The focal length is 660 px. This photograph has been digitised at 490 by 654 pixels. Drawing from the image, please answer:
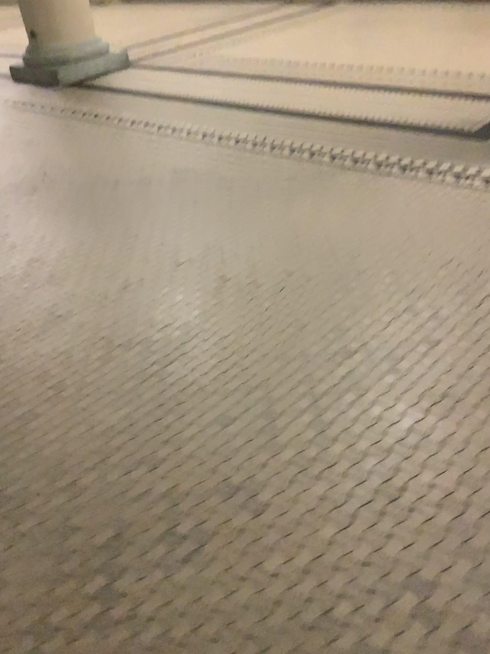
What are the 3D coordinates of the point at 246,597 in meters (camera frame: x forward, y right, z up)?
(1.16, 0.00, -0.48)

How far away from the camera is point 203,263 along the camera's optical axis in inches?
88.2

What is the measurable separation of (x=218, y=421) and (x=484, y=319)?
775 mm

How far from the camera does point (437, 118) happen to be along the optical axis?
3.23m

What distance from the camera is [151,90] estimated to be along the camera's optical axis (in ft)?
14.6

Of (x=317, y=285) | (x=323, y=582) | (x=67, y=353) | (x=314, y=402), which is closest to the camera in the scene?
(x=323, y=582)

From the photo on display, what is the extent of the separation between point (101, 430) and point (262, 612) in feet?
2.07

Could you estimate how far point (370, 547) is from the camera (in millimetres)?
1212

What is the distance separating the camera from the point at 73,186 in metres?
3.07

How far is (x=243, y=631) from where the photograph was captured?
1.11 m

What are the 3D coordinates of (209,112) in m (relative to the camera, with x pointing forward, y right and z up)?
(3.83, -0.21, 1.25)

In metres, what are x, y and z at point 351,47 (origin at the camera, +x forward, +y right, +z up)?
(4.87, 0.80, 2.08)

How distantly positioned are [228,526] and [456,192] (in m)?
1.71

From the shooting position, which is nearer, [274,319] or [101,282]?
[274,319]

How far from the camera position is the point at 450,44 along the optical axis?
183 inches

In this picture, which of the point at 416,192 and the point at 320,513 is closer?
the point at 320,513

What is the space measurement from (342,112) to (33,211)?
67.4 inches

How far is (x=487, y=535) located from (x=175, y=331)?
1.02 metres

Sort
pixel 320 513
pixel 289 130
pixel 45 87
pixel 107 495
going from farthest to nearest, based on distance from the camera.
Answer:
pixel 45 87 → pixel 289 130 → pixel 107 495 → pixel 320 513

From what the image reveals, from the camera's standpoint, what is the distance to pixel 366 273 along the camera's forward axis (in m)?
2.04

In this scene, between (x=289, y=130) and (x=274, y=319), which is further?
(x=289, y=130)

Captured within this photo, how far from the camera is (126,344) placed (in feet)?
6.17

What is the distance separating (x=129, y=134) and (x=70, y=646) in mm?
3048
